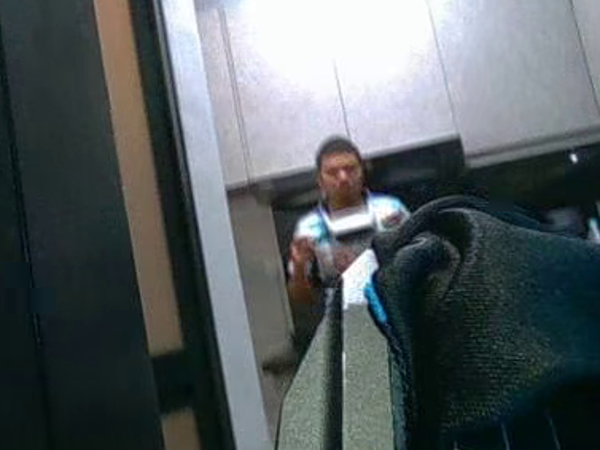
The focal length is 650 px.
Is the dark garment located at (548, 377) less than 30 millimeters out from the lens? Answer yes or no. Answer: no
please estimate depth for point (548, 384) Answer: I'd estimate 2.9 inches.
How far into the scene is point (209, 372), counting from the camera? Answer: 39.0 inches, roughly.
